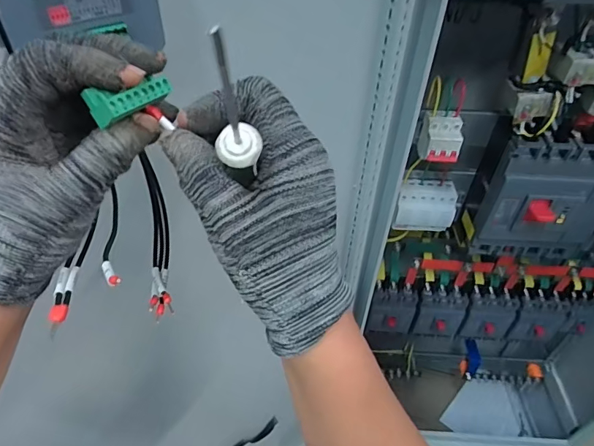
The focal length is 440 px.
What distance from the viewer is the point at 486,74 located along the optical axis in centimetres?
92.8

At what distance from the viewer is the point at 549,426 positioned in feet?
4.369

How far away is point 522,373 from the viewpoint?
1410 millimetres

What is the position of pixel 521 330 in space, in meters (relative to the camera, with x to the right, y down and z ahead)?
(0.537, 0.259, 1.080)

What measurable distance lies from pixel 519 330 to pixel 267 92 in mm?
1077

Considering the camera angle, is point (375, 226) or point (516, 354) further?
point (516, 354)

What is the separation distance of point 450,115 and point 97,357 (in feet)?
2.147

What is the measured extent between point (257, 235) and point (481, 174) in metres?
0.760

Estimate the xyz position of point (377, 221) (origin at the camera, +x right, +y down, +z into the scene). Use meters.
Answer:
(0.122, -0.002, 0.676)

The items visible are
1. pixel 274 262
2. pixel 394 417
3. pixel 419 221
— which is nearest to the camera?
pixel 274 262

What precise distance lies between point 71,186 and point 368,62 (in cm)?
35.1

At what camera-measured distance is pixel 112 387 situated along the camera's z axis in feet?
1.772

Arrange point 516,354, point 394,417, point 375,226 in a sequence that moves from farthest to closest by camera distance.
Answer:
point 516,354
point 375,226
point 394,417

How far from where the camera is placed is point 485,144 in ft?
2.729

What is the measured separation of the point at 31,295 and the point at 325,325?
165 mm

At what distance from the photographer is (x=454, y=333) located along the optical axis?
3.589ft

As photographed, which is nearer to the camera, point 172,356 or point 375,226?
point 172,356

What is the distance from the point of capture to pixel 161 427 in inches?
26.70

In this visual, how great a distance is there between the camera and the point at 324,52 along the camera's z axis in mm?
463

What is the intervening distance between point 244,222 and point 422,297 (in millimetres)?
926

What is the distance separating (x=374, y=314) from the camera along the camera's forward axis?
106.7cm

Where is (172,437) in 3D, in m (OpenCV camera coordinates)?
(-0.208, 0.357, 0.715)
